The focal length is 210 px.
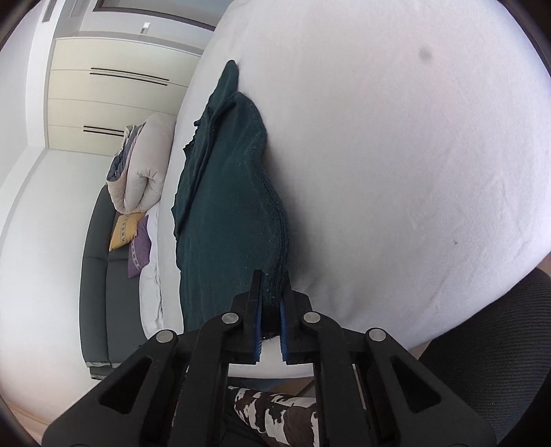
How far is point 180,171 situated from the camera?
80.3 cm

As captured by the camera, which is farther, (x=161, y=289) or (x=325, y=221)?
(x=161, y=289)

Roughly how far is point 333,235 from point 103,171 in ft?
10.720

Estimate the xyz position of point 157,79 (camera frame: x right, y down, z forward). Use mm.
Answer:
(-1338, -1762, 1925)

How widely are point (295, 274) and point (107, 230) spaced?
2.253m

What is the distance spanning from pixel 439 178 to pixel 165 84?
2913mm

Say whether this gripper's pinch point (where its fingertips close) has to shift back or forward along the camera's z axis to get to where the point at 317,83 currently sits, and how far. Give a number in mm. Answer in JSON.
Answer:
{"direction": "forward", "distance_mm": 34}

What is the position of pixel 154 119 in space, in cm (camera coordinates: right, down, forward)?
(-96.8, -90.2, 150.1)

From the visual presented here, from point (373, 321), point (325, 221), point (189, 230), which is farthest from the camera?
point (189, 230)

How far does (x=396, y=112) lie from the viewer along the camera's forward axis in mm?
100

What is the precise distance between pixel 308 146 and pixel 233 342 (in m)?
0.155

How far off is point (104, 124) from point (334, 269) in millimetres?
3318

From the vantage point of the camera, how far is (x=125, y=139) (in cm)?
146.1

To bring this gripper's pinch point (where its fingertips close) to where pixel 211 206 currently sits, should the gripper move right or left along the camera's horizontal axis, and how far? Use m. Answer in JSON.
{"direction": "left", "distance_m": 0.097}

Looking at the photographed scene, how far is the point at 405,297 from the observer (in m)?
0.093

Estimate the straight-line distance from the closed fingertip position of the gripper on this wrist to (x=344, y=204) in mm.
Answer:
71

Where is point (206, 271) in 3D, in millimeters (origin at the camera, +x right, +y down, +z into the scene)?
(-107, 85, 362)

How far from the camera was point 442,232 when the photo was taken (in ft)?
0.258

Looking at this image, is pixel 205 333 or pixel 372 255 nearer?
pixel 205 333

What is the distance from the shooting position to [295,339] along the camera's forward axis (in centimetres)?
7.2

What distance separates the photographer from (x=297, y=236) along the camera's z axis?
0.568 ft

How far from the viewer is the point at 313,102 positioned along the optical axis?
0.167 metres

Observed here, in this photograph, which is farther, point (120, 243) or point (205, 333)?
point (120, 243)

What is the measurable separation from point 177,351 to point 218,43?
106.8cm

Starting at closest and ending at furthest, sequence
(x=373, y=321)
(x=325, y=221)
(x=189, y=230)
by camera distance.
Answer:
(x=373, y=321) → (x=325, y=221) → (x=189, y=230)

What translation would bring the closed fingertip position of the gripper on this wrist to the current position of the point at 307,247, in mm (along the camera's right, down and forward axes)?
(30, -18, 33)

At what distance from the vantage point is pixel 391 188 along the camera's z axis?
106 mm
